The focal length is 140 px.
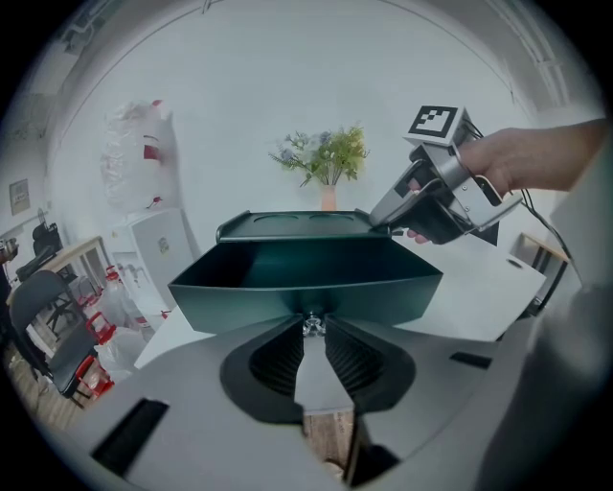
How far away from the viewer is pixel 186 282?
123 mm

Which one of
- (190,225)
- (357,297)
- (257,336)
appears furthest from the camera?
(190,225)

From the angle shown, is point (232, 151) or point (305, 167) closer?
point (305, 167)

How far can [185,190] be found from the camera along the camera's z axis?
0.535m

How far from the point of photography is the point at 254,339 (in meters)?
0.066

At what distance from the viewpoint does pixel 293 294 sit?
0.359 ft

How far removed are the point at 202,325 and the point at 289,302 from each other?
0.333 feet

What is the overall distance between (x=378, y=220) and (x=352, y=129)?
33.5 cm

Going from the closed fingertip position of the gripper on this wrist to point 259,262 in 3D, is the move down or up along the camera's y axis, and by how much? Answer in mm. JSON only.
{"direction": "up", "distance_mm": 25}

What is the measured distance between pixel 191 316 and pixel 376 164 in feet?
2.358

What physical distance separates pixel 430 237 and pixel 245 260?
273 millimetres

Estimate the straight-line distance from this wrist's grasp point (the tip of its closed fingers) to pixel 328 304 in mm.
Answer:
9

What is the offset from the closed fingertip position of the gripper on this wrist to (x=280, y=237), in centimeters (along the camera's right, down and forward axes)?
(-4.1, -6.1, 5.7)

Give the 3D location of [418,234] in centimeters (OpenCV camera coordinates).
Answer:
(16.0, -1.4, 18.2)

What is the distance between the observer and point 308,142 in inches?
14.33

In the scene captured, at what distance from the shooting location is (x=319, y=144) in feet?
1.147

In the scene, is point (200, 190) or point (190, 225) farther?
point (190, 225)

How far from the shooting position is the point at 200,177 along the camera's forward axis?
521 millimetres

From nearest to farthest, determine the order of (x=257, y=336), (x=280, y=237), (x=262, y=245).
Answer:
(x=257, y=336), (x=280, y=237), (x=262, y=245)

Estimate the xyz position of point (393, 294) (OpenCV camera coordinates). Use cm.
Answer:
(7.6, 4.6, 11.6)

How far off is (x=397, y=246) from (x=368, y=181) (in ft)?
1.640

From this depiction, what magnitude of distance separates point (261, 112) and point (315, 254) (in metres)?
0.609

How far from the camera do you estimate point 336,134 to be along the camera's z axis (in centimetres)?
34.6

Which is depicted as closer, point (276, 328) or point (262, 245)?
point (276, 328)

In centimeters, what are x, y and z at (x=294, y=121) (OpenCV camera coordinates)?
(-5.5, -47.5, 45.9)

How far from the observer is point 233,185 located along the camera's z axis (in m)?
0.548

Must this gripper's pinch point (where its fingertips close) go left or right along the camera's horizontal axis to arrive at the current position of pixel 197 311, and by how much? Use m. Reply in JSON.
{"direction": "left", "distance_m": 0.115}
